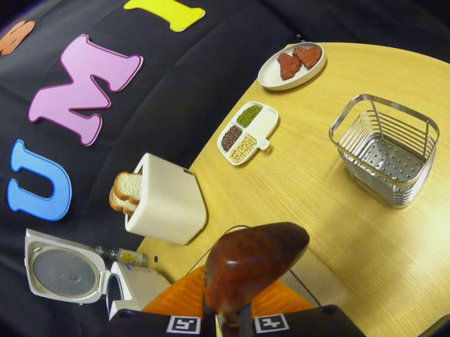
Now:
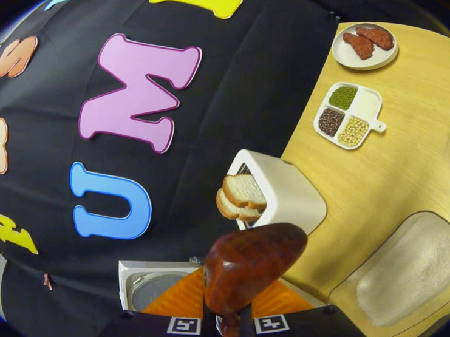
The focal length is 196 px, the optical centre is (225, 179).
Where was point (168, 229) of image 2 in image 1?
[86, 217]
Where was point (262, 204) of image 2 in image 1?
[138, 201]
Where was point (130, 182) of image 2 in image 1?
[57, 166]
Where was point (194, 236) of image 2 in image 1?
[108, 227]
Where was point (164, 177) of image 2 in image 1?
[87, 167]
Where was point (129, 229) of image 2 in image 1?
[50, 211]
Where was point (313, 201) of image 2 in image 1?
[189, 208]
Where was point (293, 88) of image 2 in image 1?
[219, 104]
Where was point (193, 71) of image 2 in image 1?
[129, 77]
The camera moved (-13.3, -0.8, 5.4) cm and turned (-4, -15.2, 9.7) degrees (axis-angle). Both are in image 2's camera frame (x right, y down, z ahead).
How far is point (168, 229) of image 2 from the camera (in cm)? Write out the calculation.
In image 1: (86, 217)
Lens distortion: too large to triangulate
Depth by eye ~ 67.6 cm
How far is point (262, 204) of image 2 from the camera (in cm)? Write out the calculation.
In image 1: (138, 201)
Lens distortion: too large to triangulate
Depth by eye ~ 34.4 cm
